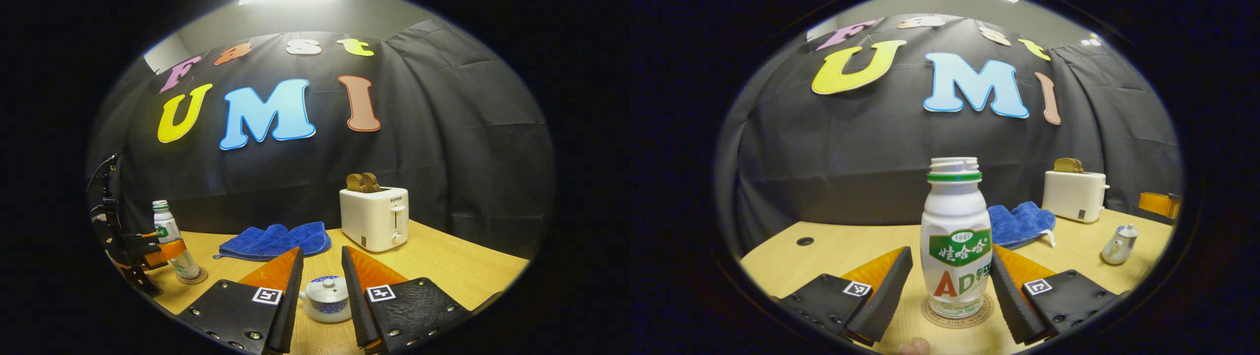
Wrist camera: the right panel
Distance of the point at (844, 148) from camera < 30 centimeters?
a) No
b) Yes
b

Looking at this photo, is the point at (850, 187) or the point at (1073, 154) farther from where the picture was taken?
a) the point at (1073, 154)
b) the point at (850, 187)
a

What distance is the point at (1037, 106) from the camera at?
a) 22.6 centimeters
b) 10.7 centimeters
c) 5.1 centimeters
a

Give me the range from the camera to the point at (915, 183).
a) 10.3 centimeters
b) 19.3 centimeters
b

